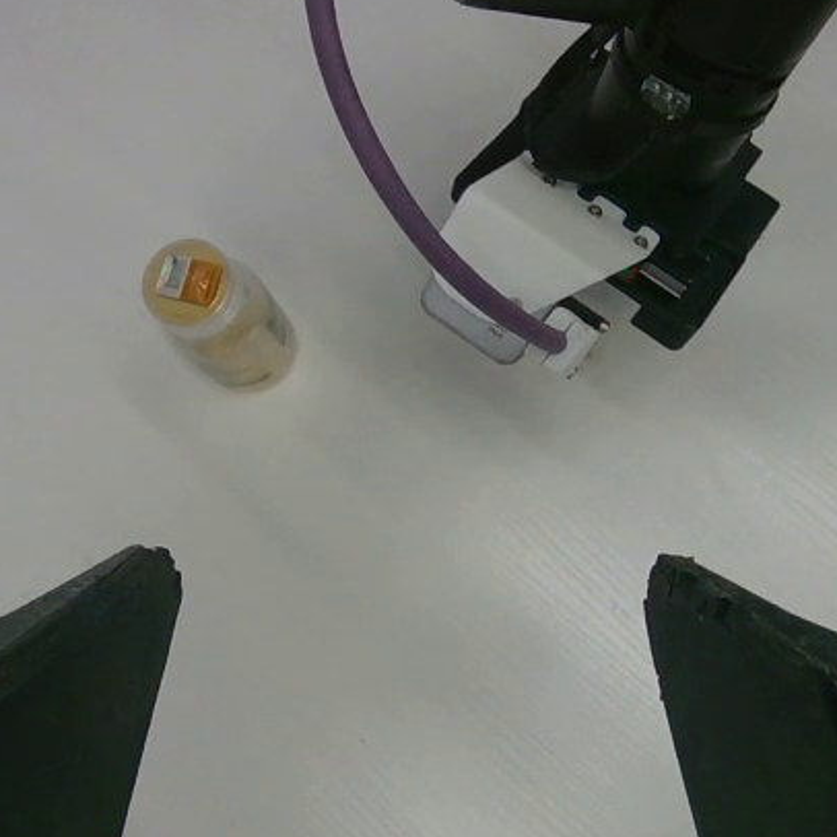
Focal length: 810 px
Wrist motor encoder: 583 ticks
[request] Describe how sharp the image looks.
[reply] Slightly soft and grainy
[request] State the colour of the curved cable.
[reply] The curved cable is purple.
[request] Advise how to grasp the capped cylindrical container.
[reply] Grip its sides gently, keeping it upright
[request] Hey, is the hand aimed at the spot located at [477, 326] to within about 40 mm?
[reply] no
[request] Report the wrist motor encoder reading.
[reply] The wrist motor encoder reads 583 ticks.
